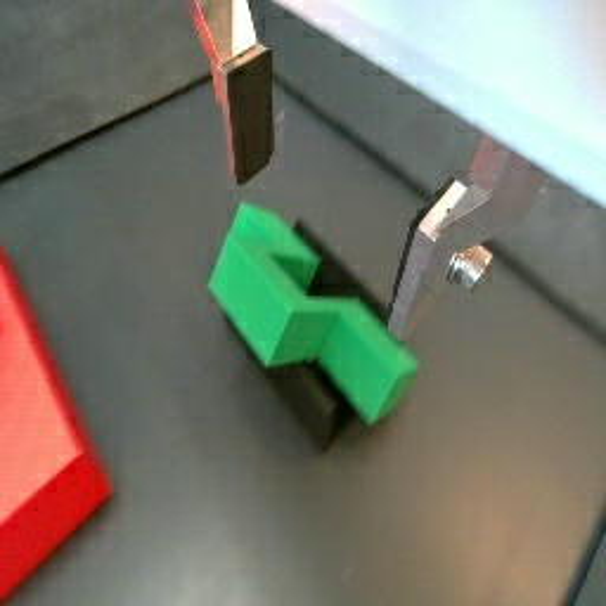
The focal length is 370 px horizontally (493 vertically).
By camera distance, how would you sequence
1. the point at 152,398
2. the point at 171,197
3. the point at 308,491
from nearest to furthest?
the point at 308,491
the point at 152,398
the point at 171,197

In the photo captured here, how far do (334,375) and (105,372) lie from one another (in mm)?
180

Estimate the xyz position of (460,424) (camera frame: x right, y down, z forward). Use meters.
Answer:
(0.123, 0.067, 0.276)

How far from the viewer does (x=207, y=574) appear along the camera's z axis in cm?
22.4

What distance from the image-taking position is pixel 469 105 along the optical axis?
0.225 feet

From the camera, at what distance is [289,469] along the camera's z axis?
257mm

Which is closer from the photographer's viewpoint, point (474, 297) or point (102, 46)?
point (474, 297)

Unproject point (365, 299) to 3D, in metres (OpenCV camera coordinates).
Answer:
(0.054, -0.004, 0.287)

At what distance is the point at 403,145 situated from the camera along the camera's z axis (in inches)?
16.18

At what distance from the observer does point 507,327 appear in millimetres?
320

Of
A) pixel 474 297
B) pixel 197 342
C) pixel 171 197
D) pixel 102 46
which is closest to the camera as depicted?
pixel 197 342

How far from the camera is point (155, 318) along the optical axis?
31.6cm

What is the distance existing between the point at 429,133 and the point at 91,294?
0.357 meters

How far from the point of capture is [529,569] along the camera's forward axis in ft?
0.753

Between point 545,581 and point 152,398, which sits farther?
point 152,398

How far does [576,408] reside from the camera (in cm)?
28.4

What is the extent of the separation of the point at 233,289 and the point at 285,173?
8.48 inches

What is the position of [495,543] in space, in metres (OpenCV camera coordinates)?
(0.129, 0.115, 0.236)

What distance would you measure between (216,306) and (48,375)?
131 mm

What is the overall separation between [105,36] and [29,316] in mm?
292

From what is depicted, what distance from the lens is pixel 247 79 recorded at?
0.145 m

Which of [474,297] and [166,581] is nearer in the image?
[166,581]
